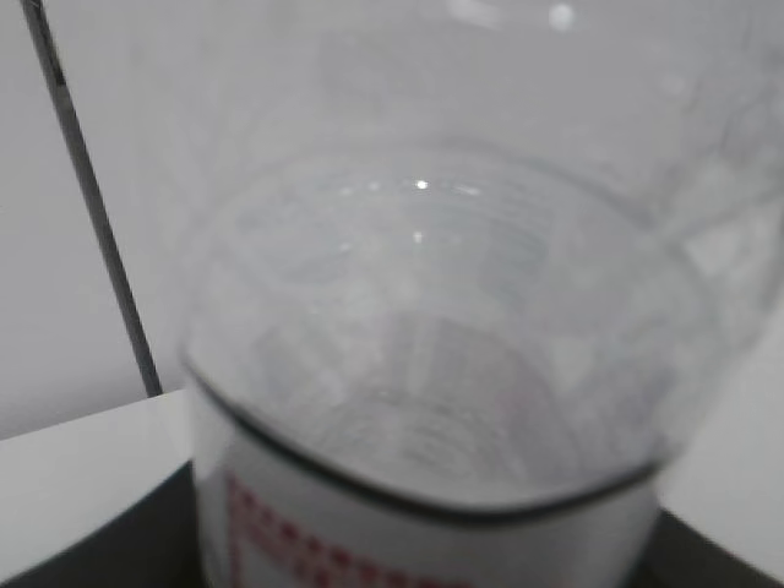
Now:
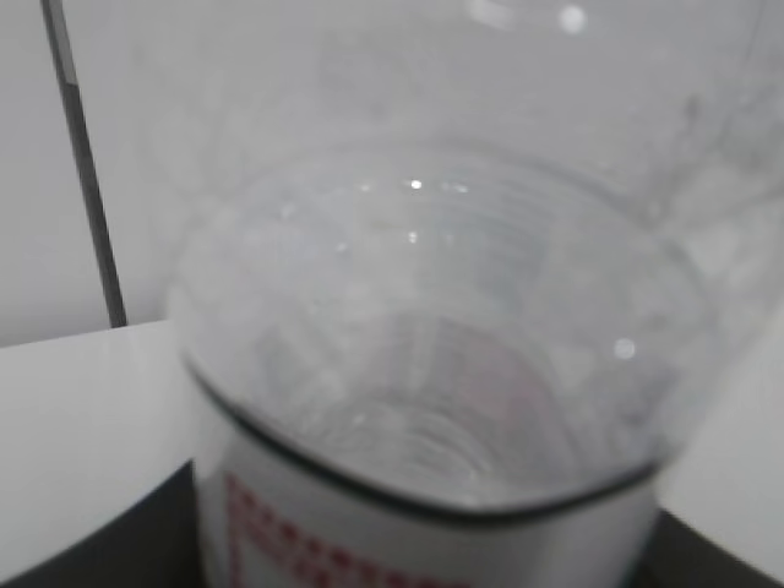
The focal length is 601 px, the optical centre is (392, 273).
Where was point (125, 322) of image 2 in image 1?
[160, 390]
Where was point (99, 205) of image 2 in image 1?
[127, 283]
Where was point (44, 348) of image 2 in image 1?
[89, 422]
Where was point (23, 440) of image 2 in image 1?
[79, 518]
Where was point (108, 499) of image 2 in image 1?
hidden
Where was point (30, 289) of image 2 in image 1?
[70, 367]
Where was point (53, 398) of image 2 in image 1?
[101, 473]
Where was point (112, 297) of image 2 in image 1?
[146, 365]
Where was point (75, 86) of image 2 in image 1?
[95, 181]
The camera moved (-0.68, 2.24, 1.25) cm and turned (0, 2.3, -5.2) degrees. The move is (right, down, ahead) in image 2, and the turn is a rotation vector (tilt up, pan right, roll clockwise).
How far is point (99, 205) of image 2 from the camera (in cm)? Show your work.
Same point in image 1: (127, 283)
Lens distortion: small
Without the rotation = (127, 283) rotated by (0, -2.3, 5.2) degrees = (98, 258)
Shift in y = 258 - 205 = 53 px
Pixels from centre = 258 - 273 = -15 px
Depth = (focal length * move down - pixels from centre * move ahead) / shift = (601 * 2.24 - (-15) * 1.25) / 53 = (1346.24 - (-18.75)) / 53 = 1364.99 / 53 = 25.8 cm
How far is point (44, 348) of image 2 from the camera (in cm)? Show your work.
Same point in image 1: (89, 422)
Lens distortion: small
Without the rotation = (89, 422) rotated by (0, -2.3, 5.2) degrees = (45, 395)
Shift in y = 395 - 348 = 47 px
Pixels from centre = 395 - 273 = 122 px
Depth = (focal length * move down - pixels from centre * move ahead) / shift = (601 * 2.24 - 122 * 1.25) / 47 = (1346.24 - 152.5) / 47 = 1193.74 / 47 = 25.4 cm
